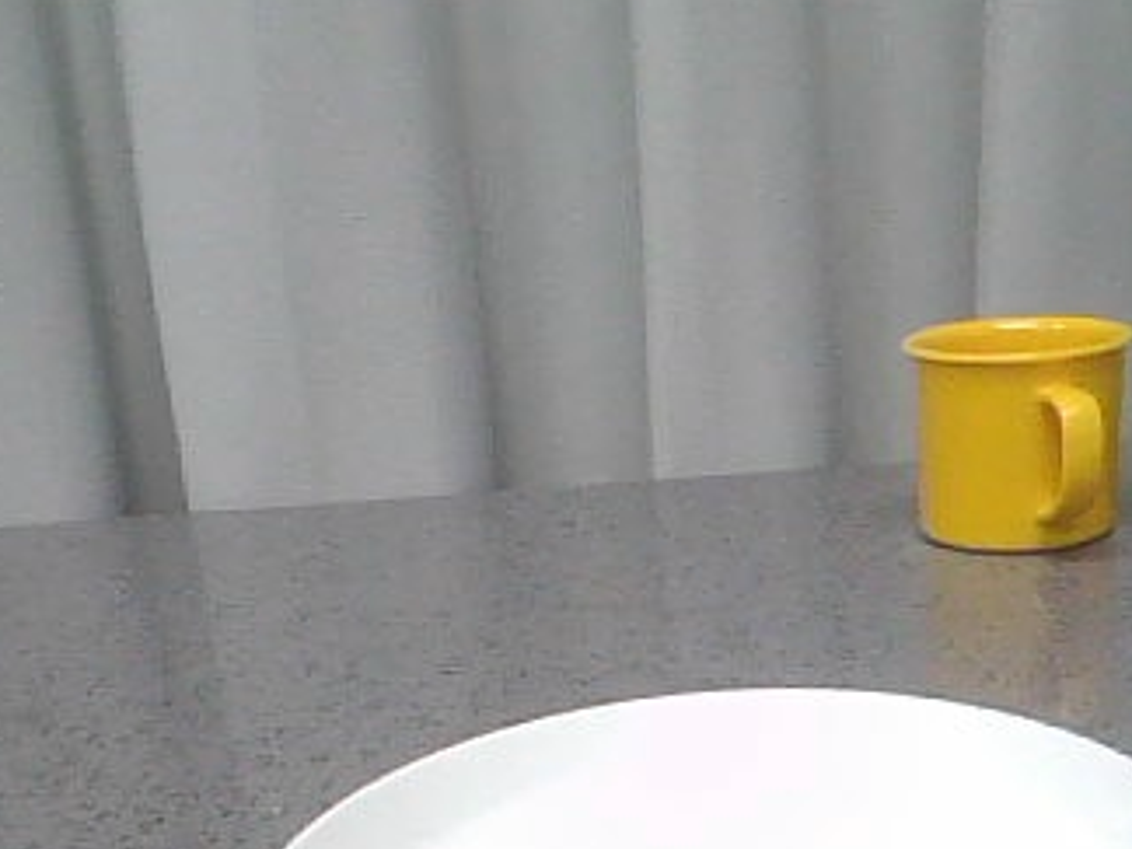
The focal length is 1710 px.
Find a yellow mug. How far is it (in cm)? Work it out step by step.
Position in the image: (1014, 393)
Opposite edges: (920, 433), (1119, 433)
Apparent size = 1119 - 920 = 199 px
Real size ~ 6.4 cm
Distance from the camera = focal length * real size / apparent size = 1710 * 6.4 / 199 = 55.0 cm
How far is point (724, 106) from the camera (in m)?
0.67
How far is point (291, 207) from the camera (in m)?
0.68
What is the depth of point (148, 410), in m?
0.73
